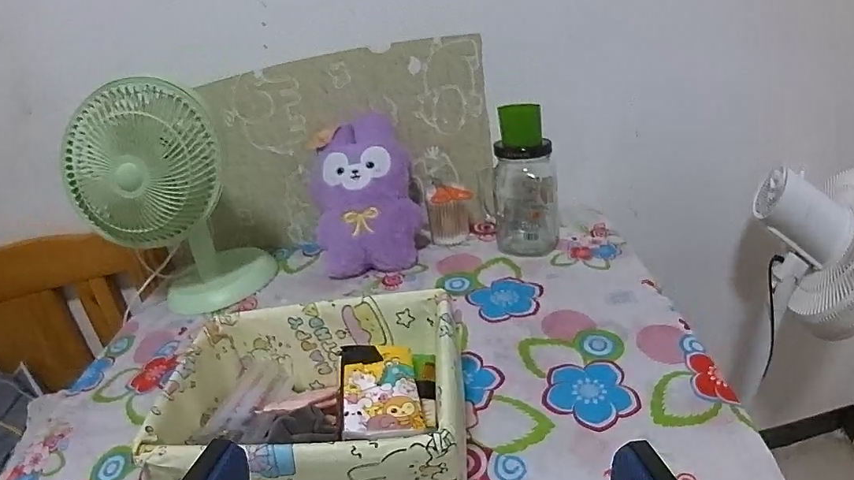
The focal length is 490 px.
If I nudge the purple plush toy closer to the green desk fan, which way does it travel in the photo, left or right?
(A) right
(B) left
B
Which direction, right or left, must x grow across the image so that the green desk fan gets a larger x than the purple plush toy?
(A) right
(B) left
B
